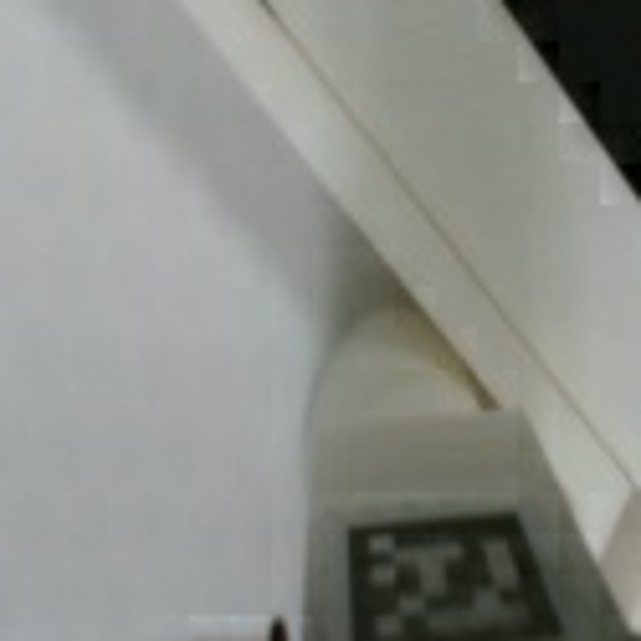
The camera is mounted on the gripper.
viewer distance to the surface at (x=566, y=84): 14.5 centimetres.
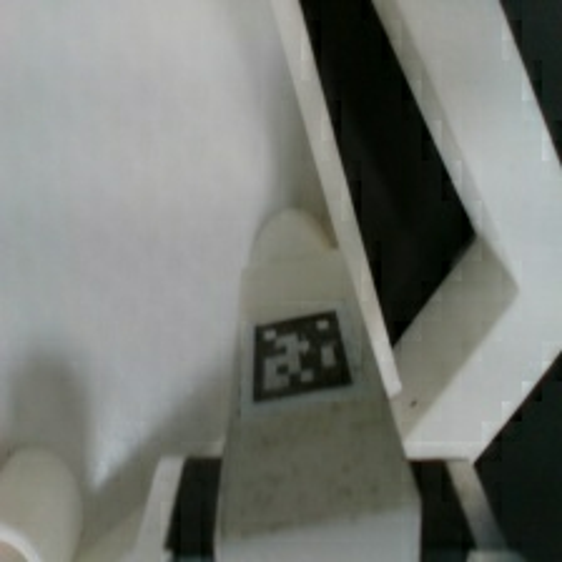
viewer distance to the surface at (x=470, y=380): 12.9 centimetres.
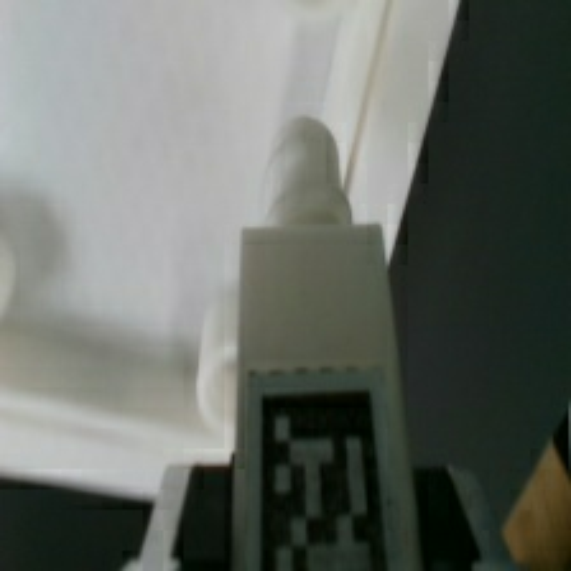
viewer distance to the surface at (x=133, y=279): 17.8 centimetres.
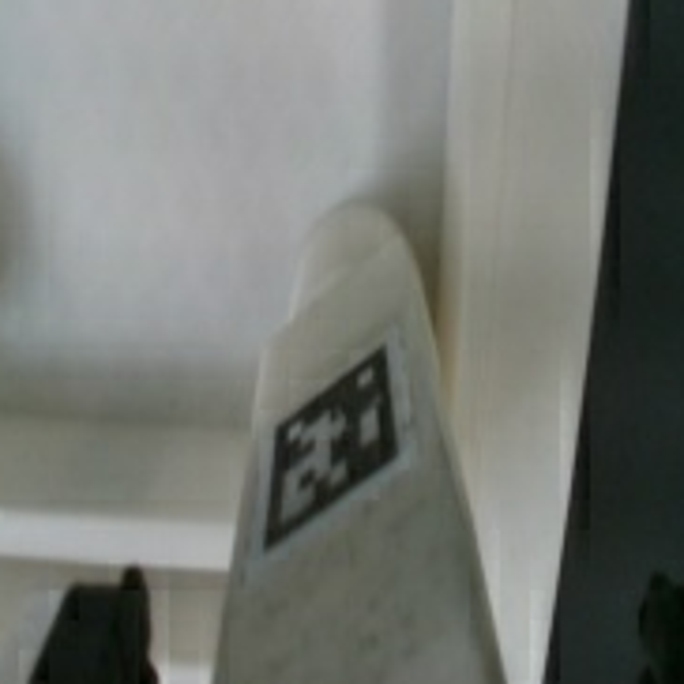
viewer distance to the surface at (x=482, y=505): 12.8 centimetres.
